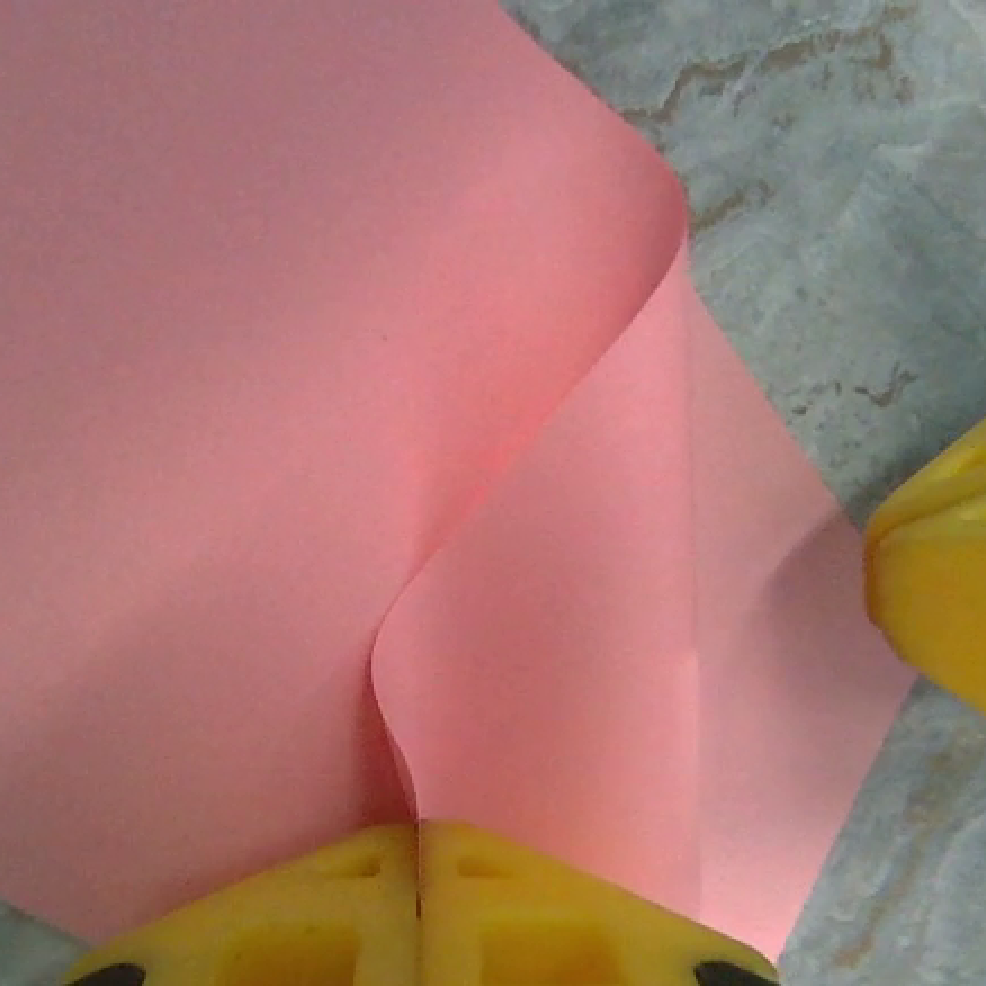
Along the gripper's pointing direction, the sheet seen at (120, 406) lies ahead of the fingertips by 0.6 cm.
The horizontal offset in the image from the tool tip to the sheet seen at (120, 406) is 2.6 cm left.
